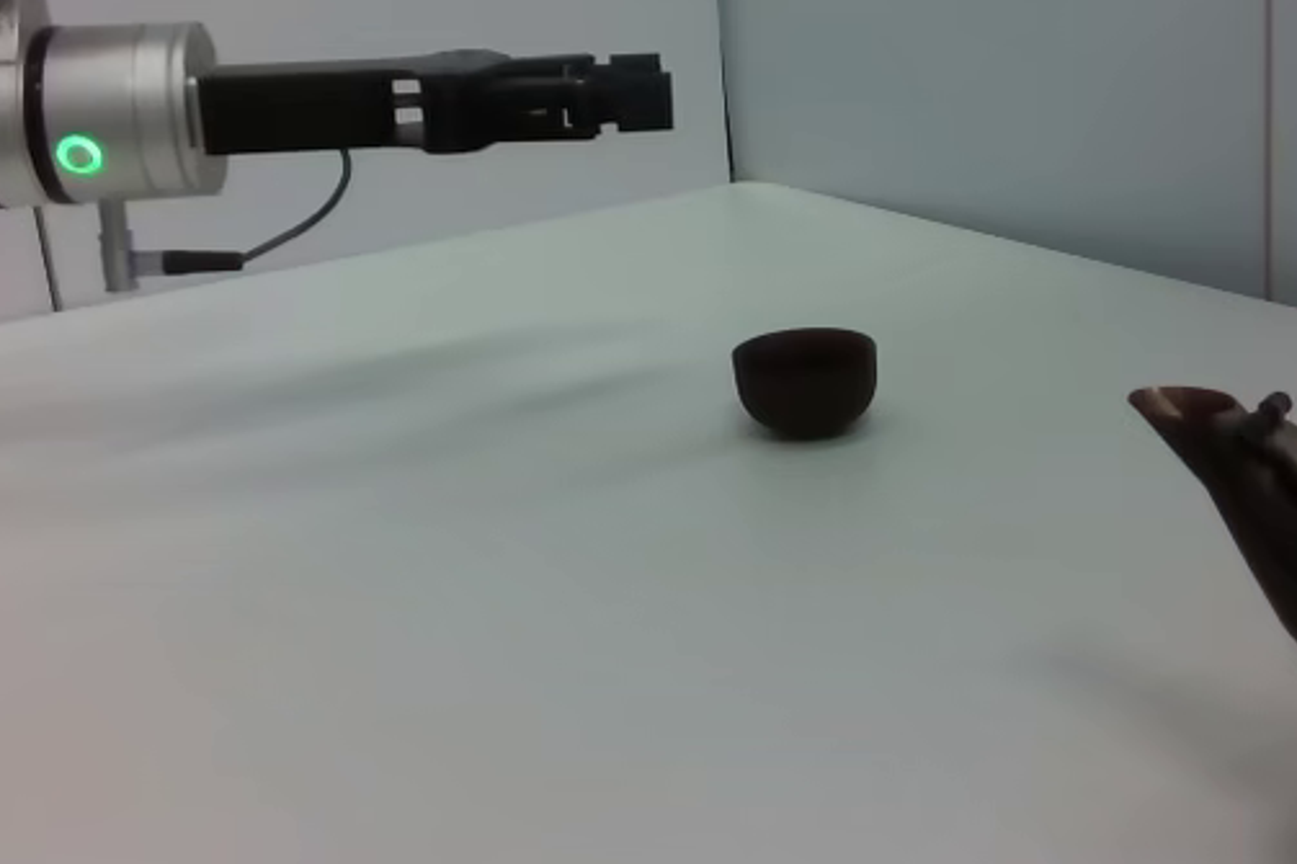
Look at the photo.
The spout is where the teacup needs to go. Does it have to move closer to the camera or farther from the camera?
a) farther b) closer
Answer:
b) closer
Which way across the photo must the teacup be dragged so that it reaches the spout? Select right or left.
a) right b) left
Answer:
a) right
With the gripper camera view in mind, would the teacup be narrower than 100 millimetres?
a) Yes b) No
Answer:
a) Yes
